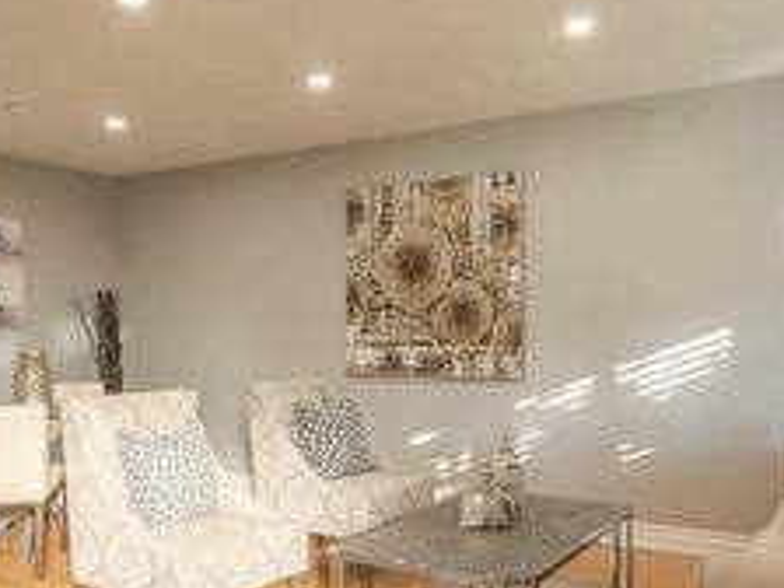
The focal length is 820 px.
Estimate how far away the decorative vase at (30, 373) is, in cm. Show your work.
Opposite edges: (32, 346), (32, 404)
Real size: about 34.7 cm
Size in the image = 404 - 346 = 58 px
Depth = focal length * real size / size in the image = 820 * 34.7 / 58 = 490.6 cm
